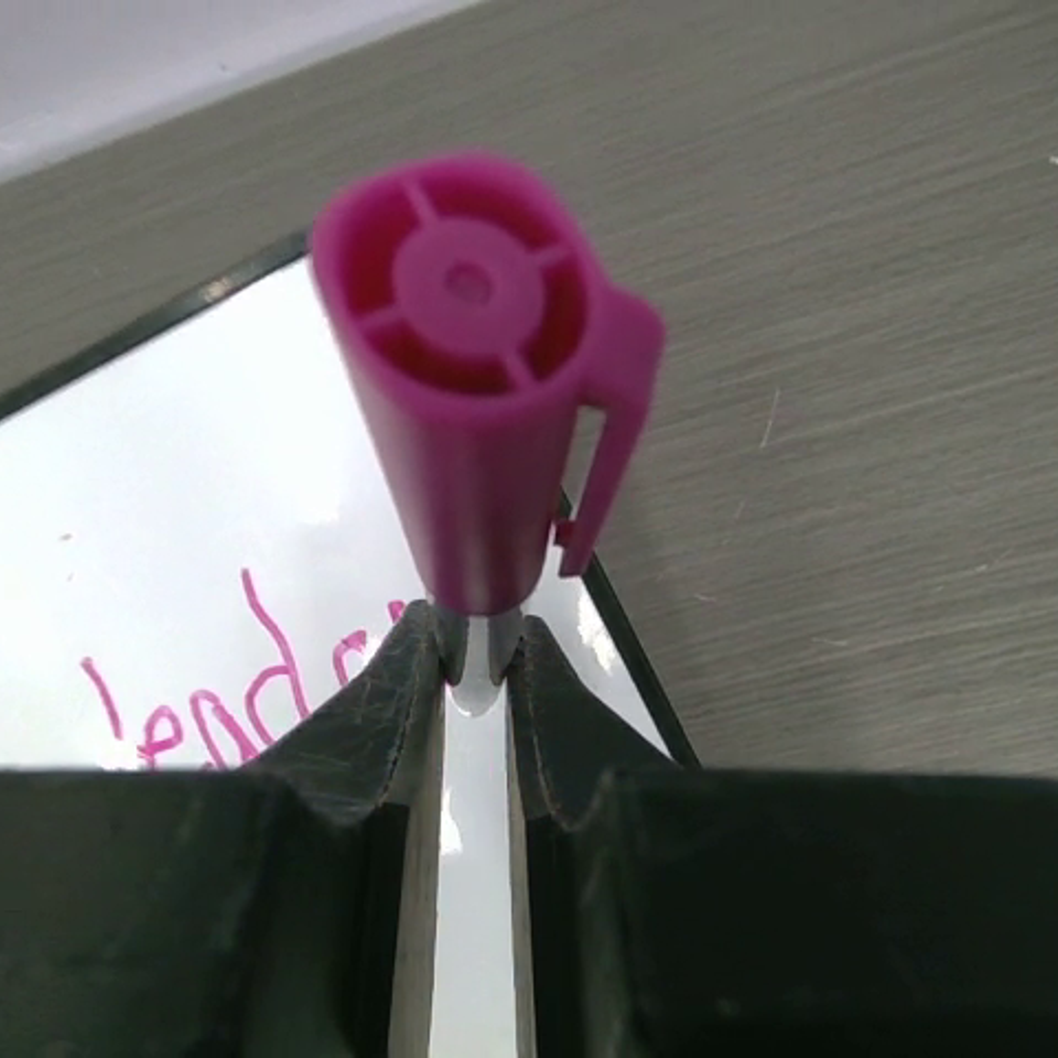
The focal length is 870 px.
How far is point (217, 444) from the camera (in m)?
0.203
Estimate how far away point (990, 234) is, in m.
0.353
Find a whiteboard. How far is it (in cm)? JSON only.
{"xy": [133, 578], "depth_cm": 20.8}
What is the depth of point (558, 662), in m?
0.116
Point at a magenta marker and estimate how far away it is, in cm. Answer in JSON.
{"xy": [481, 320], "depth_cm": 5.9}
